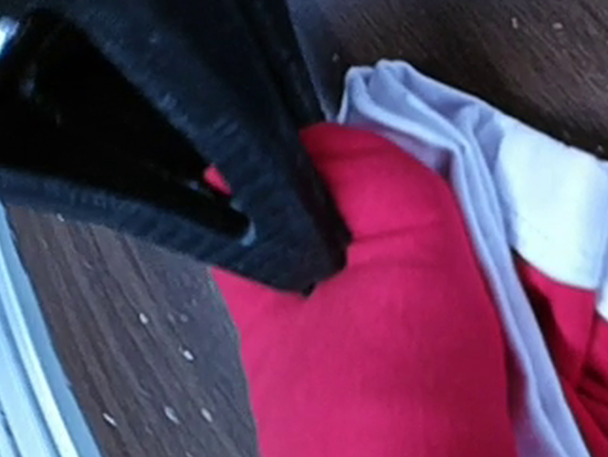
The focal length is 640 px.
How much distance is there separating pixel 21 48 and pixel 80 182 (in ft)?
0.079

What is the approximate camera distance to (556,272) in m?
0.096

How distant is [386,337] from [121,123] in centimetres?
5.7

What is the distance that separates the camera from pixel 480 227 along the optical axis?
101 mm

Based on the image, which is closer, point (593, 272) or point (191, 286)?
point (593, 272)

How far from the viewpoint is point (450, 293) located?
9.2 cm

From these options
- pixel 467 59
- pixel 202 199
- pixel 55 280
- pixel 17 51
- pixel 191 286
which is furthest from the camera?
pixel 55 280

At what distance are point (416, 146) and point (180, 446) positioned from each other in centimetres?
11.2

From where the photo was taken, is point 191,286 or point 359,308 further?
point 191,286

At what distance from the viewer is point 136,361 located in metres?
0.183

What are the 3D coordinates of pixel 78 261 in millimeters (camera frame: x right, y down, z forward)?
(-75, 10, 203)

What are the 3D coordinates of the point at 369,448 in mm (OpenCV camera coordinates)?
(8, 30, 83)

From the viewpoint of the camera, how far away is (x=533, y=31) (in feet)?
0.380

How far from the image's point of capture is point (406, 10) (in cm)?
13.4

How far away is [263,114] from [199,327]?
93 mm

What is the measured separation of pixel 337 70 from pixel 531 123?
0.157 ft

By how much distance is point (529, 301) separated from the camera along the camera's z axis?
0.323 feet

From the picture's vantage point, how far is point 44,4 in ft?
0.219

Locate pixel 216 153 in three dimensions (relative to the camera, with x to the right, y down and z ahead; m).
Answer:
(-0.012, -0.010, 0.087)

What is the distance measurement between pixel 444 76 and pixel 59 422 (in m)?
0.173

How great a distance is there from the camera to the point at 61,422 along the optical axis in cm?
20.9

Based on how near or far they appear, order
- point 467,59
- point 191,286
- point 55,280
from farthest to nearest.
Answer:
point 55,280 → point 191,286 → point 467,59

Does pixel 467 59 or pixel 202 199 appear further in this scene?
pixel 467 59
